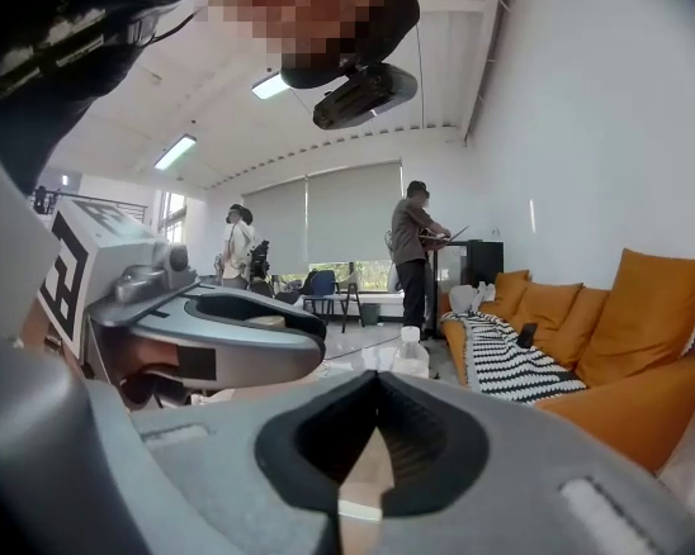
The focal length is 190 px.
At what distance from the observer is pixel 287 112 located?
2.183 meters

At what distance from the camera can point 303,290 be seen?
3617mm

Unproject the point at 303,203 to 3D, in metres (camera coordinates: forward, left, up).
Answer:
(3.642, 0.877, 1.452)

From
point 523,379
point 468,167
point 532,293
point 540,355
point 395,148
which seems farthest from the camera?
point 395,148

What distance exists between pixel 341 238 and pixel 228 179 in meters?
3.289

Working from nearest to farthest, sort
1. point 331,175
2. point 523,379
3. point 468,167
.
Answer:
point 523,379, point 468,167, point 331,175

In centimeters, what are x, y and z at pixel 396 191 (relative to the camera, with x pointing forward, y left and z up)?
(294.9, -78.4, 142.7)

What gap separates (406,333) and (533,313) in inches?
41.66

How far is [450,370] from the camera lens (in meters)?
1.339

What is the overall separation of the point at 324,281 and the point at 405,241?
81.57 inches

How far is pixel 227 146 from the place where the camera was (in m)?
2.802

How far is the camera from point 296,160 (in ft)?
11.200

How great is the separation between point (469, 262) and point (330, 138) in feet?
9.648

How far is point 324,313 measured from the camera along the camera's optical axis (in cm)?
326.6

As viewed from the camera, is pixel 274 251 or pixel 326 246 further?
pixel 274 251

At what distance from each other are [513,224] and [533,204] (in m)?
0.404

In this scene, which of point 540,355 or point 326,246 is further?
point 326,246

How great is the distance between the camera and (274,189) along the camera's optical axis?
3.908 meters

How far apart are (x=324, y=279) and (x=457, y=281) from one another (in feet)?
6.991

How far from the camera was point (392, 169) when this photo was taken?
2.945 metres

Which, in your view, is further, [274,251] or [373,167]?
[274,251]

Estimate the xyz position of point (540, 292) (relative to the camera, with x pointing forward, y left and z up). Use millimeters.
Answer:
(799, -1134, -84)

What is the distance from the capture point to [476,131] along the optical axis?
6.267ft
